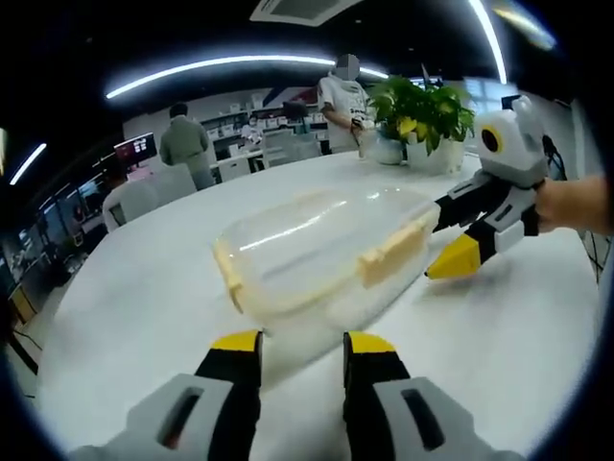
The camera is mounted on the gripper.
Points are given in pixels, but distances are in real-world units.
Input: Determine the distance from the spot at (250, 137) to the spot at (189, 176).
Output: 332.9 cm
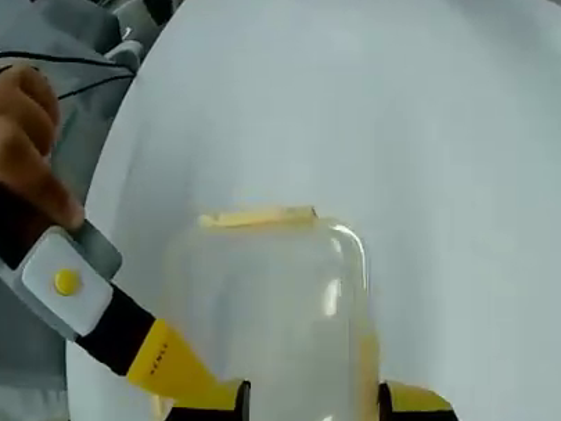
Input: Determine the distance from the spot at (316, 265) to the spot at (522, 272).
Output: 16.3 cm
